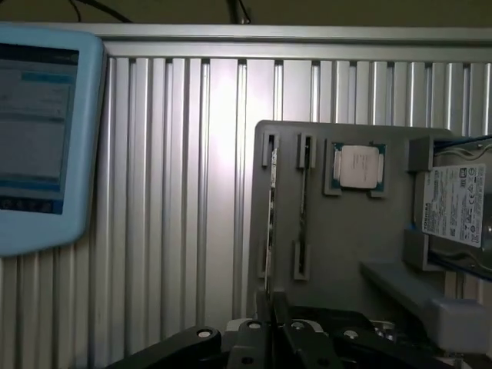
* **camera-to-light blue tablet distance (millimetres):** 298
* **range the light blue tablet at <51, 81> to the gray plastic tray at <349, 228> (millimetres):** 337
